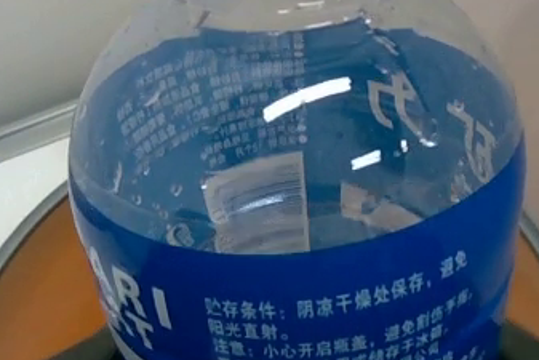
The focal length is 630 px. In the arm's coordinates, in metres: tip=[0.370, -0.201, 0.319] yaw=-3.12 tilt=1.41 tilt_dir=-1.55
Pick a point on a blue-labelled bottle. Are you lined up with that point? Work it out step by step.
Blue-labelled bottle: at (296, 255)
Where the gripper would land, going straight down: (310, 307)
Offset right in the image ≈ 0.000 m
Offset up in the image ≈ -0.024 m (measured parallel to the ground, though from here the point appears above the landing spot)
Image right, in the arm's axes = (cos(yaw), sin(yaw)) = (cos(-3.12), sin(-3.12)) = (-1.000, -0.022)
Image up, in the arm's axes = (-sin(yaw), cos(yaw)) = (0.022, -1.000)
Move = offset right * image right + offset up * image up = 0.000 * (-1.000, -0.022) + (-0.024) * (0.022, -1.000) = (-0.001, 0.024) m
New position = tip + move = (0.370, -0.201) + (-0.001, 0.024) = (0.369, -0.177) m
Distance to move = sqrt((-0.001)^2 + 0.024^2) = 0.024 m
Lined up (within 0.02 m)? 0.024 >= 0.02, so no
